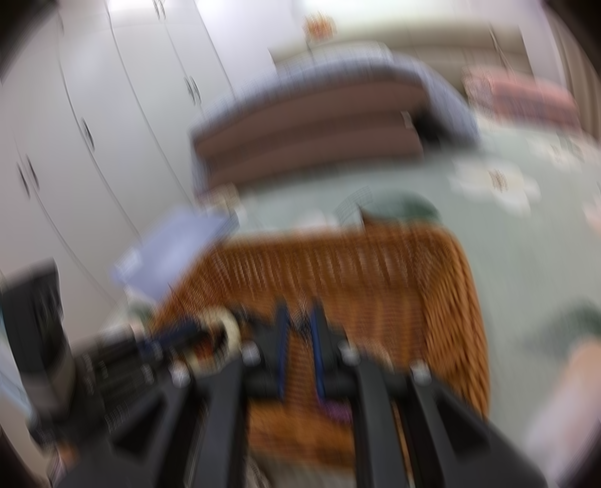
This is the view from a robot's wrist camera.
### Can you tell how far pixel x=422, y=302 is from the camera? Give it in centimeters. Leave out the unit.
18.4

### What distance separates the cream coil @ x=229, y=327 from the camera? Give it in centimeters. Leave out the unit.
17.3

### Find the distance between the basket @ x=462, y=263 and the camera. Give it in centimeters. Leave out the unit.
13.8

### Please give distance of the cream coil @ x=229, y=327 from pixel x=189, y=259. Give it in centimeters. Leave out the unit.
25.5

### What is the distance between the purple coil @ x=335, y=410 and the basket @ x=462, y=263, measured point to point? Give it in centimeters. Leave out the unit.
13.8

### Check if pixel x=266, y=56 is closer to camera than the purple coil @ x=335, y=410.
No.

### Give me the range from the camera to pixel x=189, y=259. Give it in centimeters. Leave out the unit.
38.1

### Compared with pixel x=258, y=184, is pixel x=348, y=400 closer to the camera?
Yes.

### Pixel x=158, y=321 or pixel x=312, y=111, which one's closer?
pixel x=158, y=321

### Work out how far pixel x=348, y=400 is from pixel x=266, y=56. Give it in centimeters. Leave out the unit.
202.9

